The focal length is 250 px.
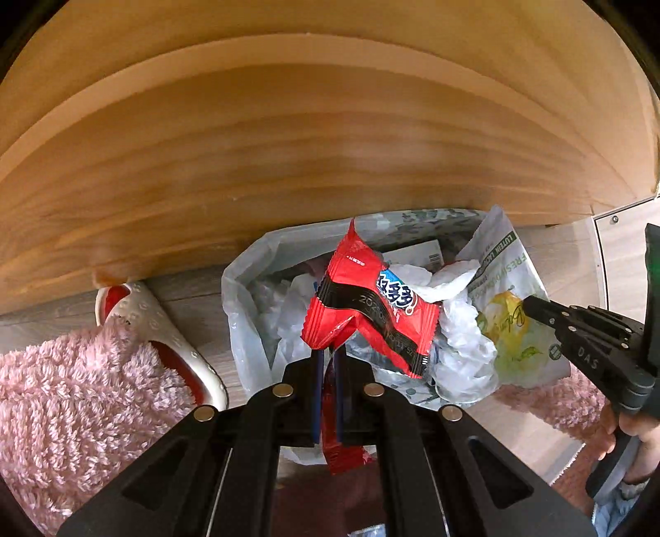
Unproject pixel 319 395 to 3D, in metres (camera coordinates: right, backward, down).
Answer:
(-0.002, -0.077, 0.039)

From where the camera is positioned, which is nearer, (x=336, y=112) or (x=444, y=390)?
(x=336, y=112)

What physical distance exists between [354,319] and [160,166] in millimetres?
105

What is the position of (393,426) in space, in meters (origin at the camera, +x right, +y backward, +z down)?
(0.018, -0.057, 0.040)

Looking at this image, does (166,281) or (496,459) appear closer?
(496,459)

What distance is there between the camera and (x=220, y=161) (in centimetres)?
8.5

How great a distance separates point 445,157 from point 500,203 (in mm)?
145

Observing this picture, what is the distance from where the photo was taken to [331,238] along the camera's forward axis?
0.192m

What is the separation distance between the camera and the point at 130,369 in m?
0.173

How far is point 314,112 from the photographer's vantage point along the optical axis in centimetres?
7.0

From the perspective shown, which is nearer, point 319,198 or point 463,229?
point 319,198

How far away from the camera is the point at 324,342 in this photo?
10.5 cm

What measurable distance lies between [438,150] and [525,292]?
6.23 inches

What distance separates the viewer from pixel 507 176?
0.137 m

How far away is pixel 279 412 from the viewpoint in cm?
6.8

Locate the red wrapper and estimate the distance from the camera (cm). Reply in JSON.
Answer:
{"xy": [368, 305], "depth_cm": 12.2}

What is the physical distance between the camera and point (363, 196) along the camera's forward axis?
15.2 cm

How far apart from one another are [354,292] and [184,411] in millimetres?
228
